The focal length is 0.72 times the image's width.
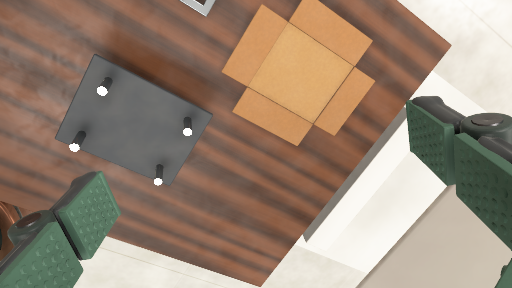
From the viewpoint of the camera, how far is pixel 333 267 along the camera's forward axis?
74.96 inches

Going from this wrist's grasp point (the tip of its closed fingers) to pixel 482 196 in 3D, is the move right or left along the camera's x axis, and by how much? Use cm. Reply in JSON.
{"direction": "right", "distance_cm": 6.9}

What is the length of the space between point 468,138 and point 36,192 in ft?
2.243

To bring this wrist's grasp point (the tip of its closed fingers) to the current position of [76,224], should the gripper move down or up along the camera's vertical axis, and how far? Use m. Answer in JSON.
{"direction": "down", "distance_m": 0.024}

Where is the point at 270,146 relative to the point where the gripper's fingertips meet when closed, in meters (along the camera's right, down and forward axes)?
(0.027, -0.003, 0.502)

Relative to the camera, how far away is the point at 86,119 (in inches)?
20.59

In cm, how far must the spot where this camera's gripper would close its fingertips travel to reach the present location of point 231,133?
47.9

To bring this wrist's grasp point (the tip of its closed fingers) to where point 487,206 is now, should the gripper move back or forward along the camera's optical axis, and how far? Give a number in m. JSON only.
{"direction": "back", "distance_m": 0.060}

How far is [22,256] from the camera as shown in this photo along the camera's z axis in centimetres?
11.8

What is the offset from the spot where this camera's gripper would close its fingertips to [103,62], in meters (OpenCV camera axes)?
(-0.201, -0.115, 0.323)

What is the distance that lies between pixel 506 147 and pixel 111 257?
175.5 cm

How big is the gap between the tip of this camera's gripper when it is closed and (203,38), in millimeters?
439

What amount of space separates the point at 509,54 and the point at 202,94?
1.479m

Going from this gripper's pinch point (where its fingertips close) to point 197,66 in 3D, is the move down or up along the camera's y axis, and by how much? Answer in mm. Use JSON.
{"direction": "up", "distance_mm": 129}

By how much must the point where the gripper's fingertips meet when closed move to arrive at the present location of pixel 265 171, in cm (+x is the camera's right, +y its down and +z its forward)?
(1.9, 4.4, 52.4)

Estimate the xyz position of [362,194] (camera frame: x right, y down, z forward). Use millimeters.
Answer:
(228, 108, 798)

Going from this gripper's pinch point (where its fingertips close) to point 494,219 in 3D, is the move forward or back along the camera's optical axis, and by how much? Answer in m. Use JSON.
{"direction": "back", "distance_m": 0.063}

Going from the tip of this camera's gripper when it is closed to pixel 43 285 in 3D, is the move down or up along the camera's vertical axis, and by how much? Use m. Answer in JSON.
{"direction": "down", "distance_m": 0.039}

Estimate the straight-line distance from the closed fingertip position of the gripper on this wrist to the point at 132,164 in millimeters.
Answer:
439

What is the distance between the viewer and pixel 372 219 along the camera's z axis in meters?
1.026
